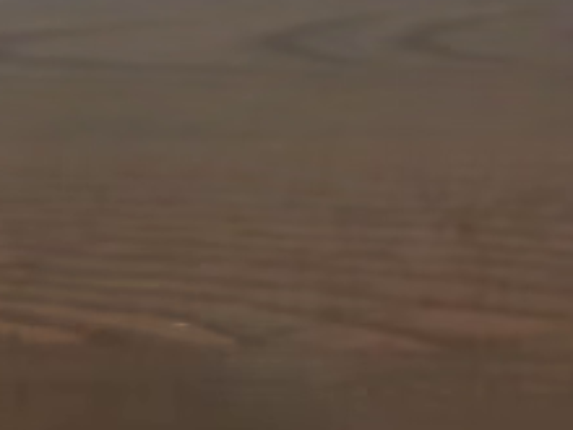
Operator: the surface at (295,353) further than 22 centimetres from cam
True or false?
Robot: true
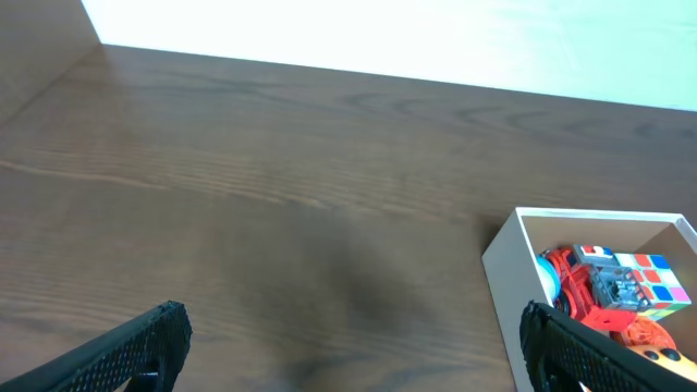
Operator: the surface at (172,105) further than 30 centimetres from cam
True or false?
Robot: true
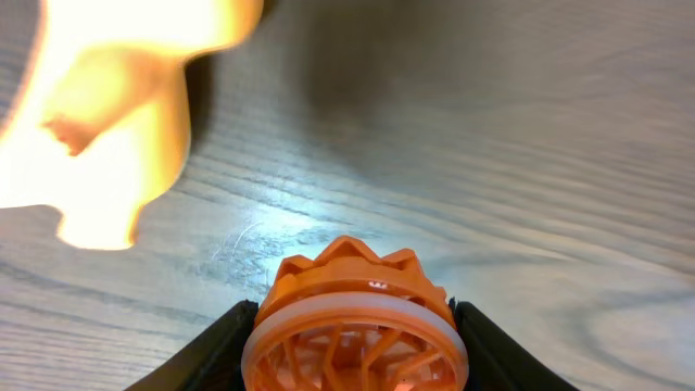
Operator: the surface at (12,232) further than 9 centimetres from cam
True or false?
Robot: true
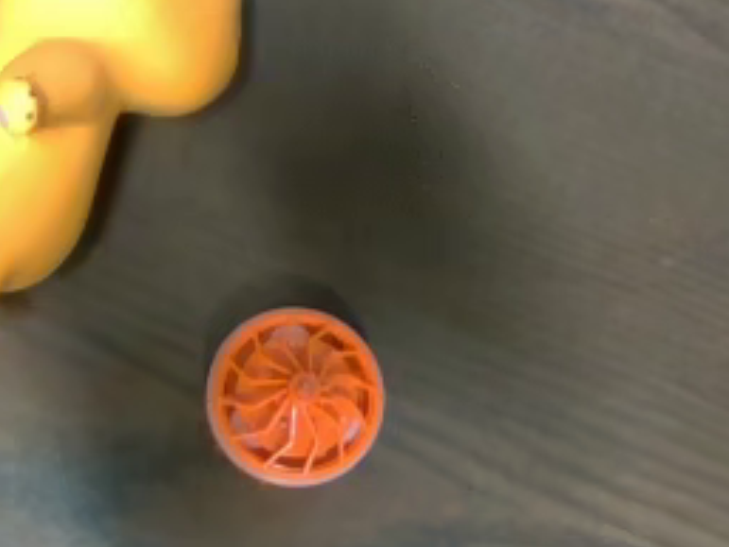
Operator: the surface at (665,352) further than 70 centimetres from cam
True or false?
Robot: false
